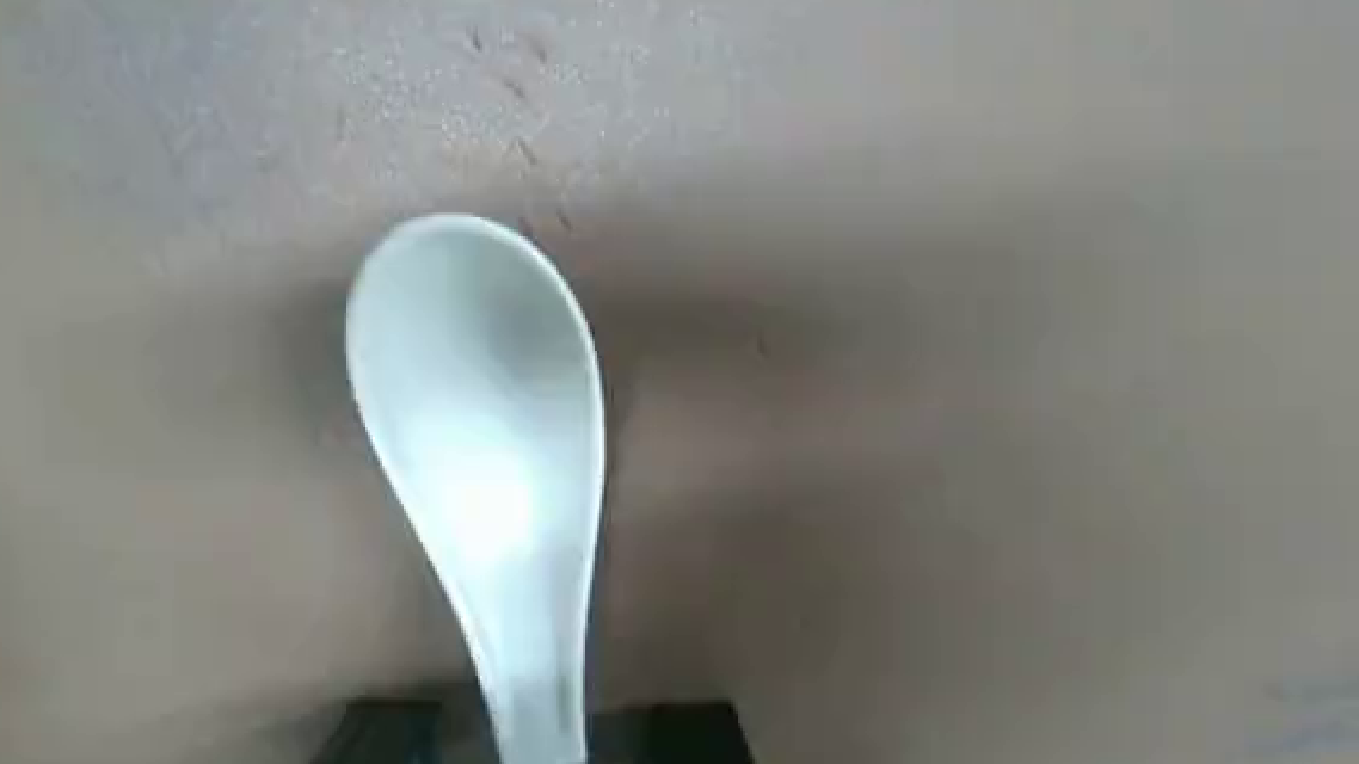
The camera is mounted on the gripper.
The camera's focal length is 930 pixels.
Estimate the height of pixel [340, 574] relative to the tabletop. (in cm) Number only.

0.0

